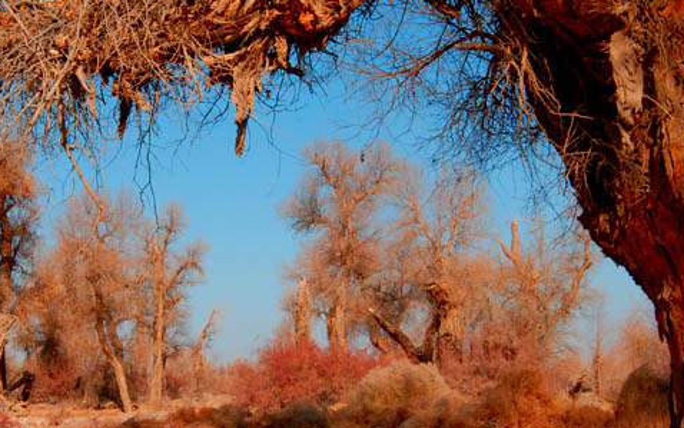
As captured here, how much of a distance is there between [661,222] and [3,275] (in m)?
30.6

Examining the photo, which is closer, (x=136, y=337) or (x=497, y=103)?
(x=497, y=103)

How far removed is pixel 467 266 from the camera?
118 feet

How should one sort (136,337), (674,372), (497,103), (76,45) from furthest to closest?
1. (136,337)
2. (497,103)
3. (674,372)
4. (76,45)

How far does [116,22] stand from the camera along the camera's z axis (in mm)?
4523

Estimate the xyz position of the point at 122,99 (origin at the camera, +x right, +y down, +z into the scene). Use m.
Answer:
(-1.27, -0.66, 4.77)

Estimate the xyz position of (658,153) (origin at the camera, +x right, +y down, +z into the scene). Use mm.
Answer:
(1929, -370, 5287)

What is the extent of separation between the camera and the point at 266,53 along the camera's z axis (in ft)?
16.0

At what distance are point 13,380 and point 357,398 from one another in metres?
22.2

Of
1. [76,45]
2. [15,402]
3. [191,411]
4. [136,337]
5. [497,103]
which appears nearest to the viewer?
[76,45]

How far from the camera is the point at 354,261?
38.2 metres

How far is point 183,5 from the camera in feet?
15.5

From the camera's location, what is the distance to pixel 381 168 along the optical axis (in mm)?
36795

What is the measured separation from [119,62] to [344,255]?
33771 millimetres

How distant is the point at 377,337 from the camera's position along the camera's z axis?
103 ft

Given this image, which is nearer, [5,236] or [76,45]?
[76,45]

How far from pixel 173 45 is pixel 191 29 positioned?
0.50ft

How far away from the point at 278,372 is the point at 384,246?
1491 centimetres

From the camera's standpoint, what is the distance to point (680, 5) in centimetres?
549

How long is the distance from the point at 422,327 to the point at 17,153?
35393mm

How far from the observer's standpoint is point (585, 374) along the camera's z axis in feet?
79.5

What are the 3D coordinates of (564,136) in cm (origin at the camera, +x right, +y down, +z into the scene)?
(152, -53, 590)
